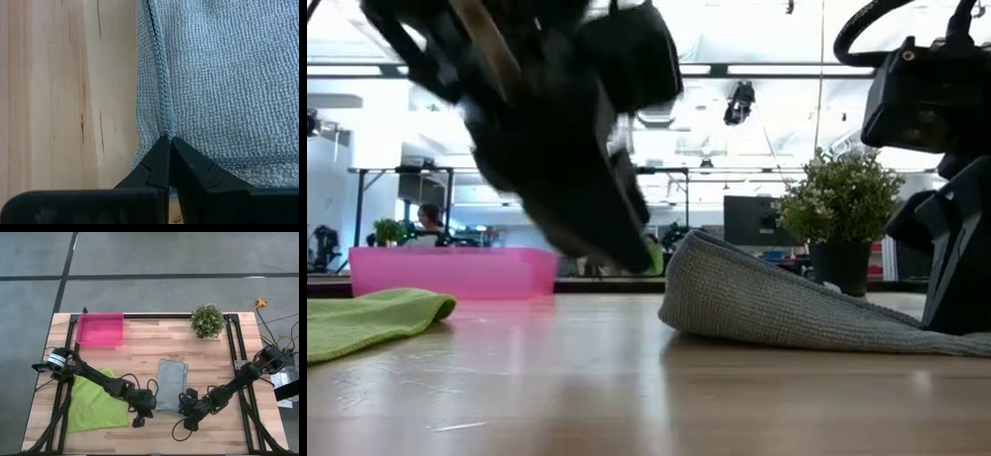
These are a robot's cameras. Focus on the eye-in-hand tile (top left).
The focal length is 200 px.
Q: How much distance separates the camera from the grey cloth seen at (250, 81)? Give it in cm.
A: 10.7 cm
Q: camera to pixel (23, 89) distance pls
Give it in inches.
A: 5.7 in
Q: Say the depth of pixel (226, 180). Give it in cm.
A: 6.2 cm
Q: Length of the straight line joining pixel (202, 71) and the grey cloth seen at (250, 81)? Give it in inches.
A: 1.0 in
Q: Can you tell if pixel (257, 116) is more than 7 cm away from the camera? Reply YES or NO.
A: YES
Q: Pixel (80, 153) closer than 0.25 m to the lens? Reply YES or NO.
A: YES
